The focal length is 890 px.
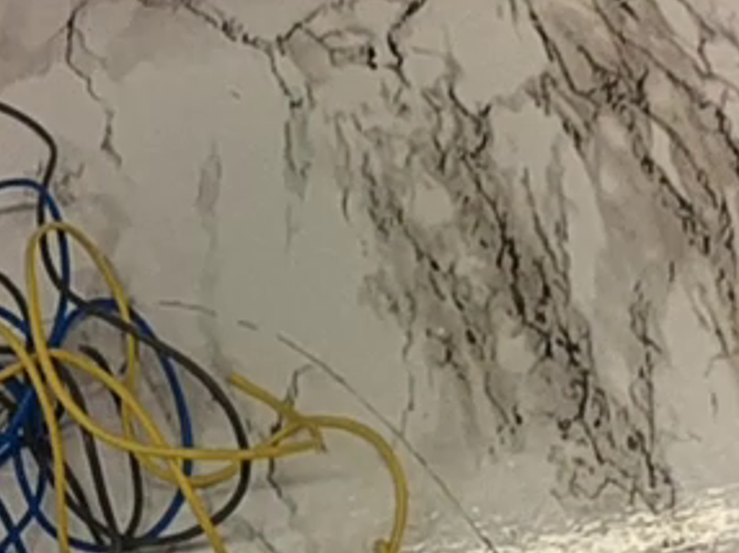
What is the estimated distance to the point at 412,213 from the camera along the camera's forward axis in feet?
0.706

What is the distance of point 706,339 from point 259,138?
0.121m

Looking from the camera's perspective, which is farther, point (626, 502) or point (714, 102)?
point (714, 102)

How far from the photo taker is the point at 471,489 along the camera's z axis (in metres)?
0.191

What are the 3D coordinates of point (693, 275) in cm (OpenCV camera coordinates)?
(8.0, -0.1, 21.0)

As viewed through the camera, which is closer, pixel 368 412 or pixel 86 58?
pixel 368 412

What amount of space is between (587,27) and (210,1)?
10.5cm

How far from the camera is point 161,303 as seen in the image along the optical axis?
0.677 feet

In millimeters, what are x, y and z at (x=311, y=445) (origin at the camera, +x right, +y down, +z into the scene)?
(-13, 37, 194)

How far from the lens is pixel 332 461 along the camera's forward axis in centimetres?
19.4

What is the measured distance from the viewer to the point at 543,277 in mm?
210

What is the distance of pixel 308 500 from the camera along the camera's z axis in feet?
0.624

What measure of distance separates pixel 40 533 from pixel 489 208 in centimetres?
13.1

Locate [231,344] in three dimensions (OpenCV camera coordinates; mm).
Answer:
(-32, 16, 203)

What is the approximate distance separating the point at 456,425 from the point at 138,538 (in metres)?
0.075

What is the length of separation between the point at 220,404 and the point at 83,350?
0.036 meters

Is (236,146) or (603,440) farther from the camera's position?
(236,146)

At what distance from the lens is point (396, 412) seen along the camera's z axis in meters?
0.198

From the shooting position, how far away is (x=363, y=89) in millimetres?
228

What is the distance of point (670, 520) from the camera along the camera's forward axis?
189 mm

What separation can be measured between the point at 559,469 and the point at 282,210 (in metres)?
0.089
